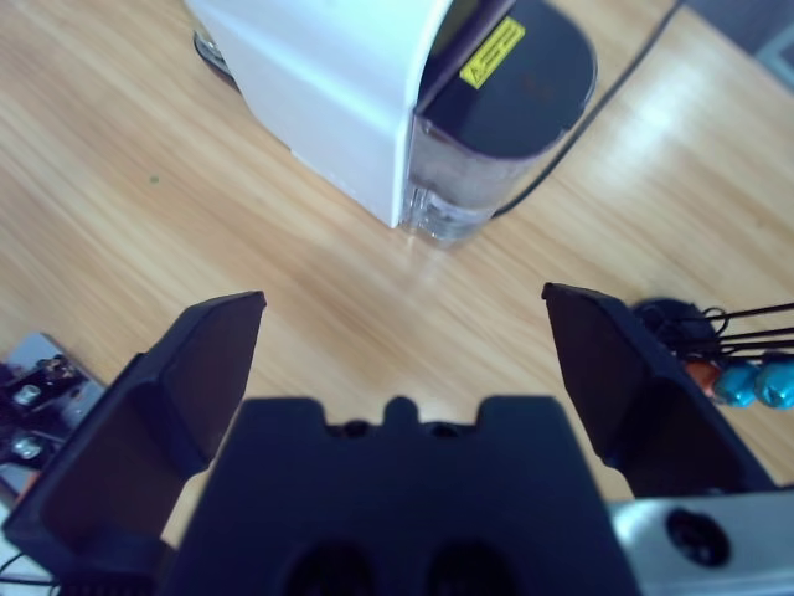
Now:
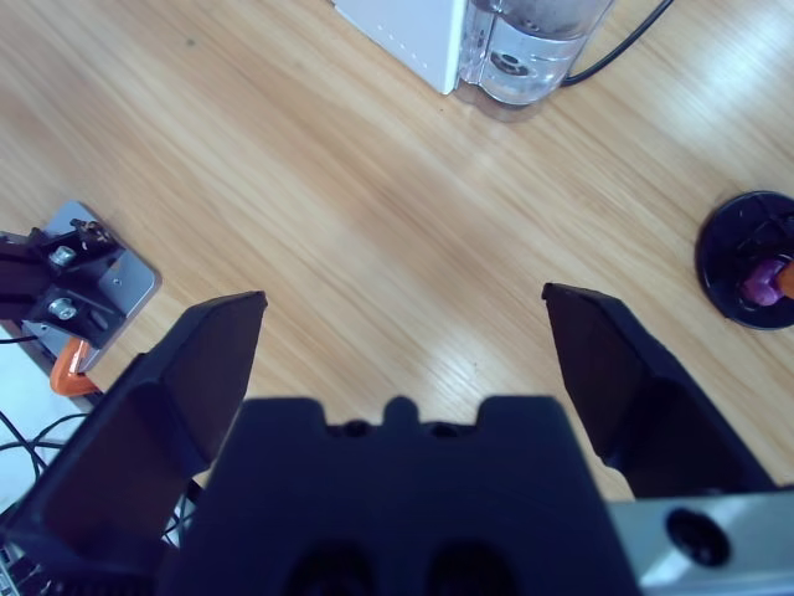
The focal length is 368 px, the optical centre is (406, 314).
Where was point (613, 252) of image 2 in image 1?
[543, 355]
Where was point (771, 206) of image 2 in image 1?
[663, 313]
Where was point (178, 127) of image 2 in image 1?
[142, 257]
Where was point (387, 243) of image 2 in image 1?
[346, 358]
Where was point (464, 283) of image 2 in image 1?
[418, 390]
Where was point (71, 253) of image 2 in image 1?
[36, 392]
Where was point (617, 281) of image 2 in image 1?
[545, 378]
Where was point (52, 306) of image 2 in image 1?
[17, 447]
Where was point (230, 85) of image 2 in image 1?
[194, 218]
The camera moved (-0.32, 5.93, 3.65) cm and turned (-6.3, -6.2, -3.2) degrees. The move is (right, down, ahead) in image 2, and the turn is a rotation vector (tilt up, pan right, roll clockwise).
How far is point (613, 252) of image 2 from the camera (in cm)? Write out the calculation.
In image 1: (543, 355)
Lens distortion: small
Corrected for the turn = (543, 355) rotated by (6.3, 6.2, 3.2) degrees = (588, 324)
Parallax in y = 324 - 252 = 72 px
Pixels from centre = 324 - 314 = 10 px
Depth = (focal length * move down - pixels from centre * move ahead) / parallax = (368 * 5.93 - 10 * 3.65) / 72 = (2182.24 - 36.5) / 72 = 2145.74 / 72 = 29.8 cm
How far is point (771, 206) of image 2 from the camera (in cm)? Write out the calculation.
In image 1: (663, 313)
Lens distortion: too large to triangulate
Estimated depth ~ 28.3 cm
